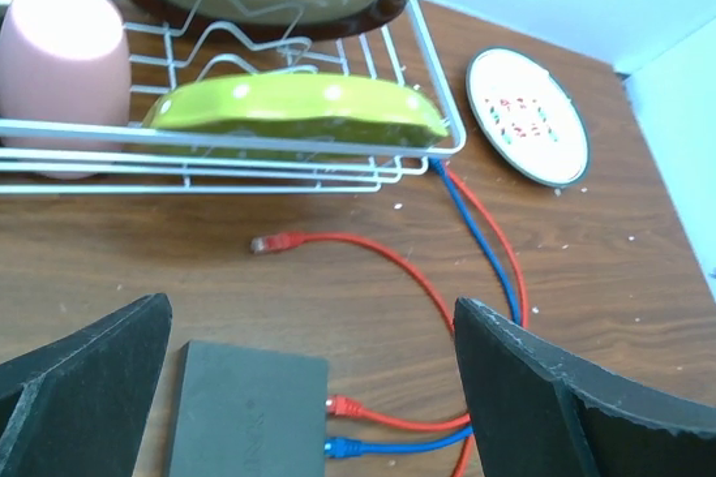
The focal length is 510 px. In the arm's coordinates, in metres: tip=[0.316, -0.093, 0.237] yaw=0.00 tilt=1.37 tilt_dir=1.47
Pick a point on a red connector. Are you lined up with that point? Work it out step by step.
Red connector: pixel (275, 243)
Going straight down, the gripper lands at: (175, 407)
Error right in the picture ≈ 0.061 m
Error up in the picture ≈ 0.129 m
Picture right, in the arm's axes = (cos(yaw), sin(yaw)) = (cos(0.00), sin(0.00)) = (1.000, 0.000)
Picture up, in the arm's axes = (-sin(yaw), cos(yaw)) = (0.000, 1.000)
Move = error right × picture right + error up × picture up = 0.061 × (1.000, 0.000) + 0.129 × (0.000, 1.000) = (0.061, 0.129) m
Target = tip + move = (0.316, -0.093) + (0.061, 0.129) = (0.377, 0.036) m
Distance to move = √(0.061² + 0.129²) = 0.143 m
Lined up (within 0.02 m)? 0.143 ≥ 0.02, so no
